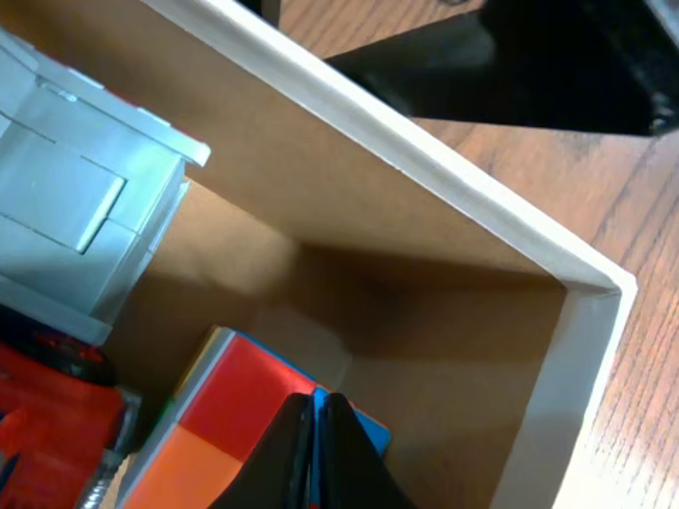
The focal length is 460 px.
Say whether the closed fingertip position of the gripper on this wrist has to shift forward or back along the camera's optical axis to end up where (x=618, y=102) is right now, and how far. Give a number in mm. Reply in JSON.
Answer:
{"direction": "back", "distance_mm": 41}

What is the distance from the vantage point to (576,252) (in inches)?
3.53

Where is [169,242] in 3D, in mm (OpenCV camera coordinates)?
(-57, -4, 151)

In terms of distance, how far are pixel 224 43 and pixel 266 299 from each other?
105 mm

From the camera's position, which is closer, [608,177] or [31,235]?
[31,235]

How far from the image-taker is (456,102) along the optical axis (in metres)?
0.072

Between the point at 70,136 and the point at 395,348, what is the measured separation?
11.3cm

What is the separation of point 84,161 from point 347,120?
53 mm

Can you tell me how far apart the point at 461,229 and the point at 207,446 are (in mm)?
74

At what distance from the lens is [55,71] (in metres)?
0.084

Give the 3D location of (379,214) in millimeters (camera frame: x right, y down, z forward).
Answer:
(9, -9, 109)

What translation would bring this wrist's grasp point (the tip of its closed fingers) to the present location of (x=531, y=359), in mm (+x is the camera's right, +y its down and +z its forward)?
(50, -10, 12)

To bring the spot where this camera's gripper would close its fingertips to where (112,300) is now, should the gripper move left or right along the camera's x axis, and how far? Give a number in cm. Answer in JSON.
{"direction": "left", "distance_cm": 4.0}

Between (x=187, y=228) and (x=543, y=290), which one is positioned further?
(x=187, y=228)

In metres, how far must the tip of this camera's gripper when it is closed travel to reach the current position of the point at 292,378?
0.017

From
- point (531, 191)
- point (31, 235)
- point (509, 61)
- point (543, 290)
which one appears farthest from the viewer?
point (531, 191)

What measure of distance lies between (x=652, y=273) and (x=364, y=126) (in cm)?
21.0

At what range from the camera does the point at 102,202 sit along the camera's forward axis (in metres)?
0.088

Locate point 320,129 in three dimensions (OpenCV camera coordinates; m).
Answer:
(-0.004, -0.023, 0.084)

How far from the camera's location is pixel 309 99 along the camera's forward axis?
76mm

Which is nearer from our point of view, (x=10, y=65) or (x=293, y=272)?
(x=10, y=65)

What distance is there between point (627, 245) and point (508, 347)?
0.147 m

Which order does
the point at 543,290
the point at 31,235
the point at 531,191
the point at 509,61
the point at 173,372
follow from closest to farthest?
the point at 509,61 < the point at 31,235 < the point at 543,290 < the point at 173,372 < the point at 531,191

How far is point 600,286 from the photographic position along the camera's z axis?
0.097m

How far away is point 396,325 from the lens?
0.530 ft

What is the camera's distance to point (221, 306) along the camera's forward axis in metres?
0.155

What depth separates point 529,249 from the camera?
94mm
